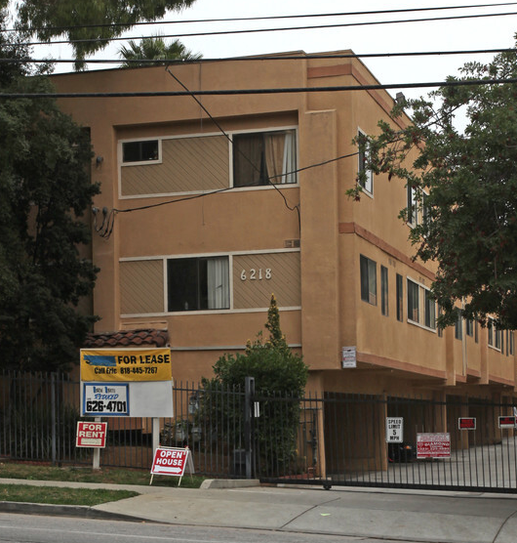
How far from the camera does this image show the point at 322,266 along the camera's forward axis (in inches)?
955

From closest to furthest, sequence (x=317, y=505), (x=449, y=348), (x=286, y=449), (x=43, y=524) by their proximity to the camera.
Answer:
(x=43, y=524)
(x=317, y=505)
(x=286, y=449)
(x=449, y=348)

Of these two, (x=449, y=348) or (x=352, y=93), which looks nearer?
(x=352, y=93)

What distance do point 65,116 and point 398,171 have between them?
9.69m

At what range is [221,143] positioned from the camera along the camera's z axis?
2556 cm

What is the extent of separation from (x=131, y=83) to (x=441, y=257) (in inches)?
461

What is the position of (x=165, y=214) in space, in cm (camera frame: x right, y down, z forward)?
(-232, -142, 2592)

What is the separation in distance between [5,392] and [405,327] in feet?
37.5

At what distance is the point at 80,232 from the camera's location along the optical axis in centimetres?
2531

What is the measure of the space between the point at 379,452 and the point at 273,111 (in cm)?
998

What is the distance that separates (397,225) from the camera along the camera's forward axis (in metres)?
29.2

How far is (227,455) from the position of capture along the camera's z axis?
844 inches

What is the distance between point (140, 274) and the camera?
85.9ft

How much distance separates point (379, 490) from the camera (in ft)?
66.2

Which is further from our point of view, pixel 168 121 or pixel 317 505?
pixel 168 121

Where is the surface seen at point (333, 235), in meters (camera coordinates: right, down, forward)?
(1.74, -0.83, 24.30)

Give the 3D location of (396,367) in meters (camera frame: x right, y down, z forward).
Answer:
(3.66, 2.54, 27.69)

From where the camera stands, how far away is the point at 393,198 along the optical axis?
29.1 meters

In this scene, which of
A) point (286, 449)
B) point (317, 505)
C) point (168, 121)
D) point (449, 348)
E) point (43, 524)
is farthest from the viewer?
point (449, 348)

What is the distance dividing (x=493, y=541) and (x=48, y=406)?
11.7m

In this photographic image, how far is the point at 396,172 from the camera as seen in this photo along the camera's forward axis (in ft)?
59.9

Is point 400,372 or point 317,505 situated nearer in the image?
point 317,505

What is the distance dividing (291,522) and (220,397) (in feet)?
20.5
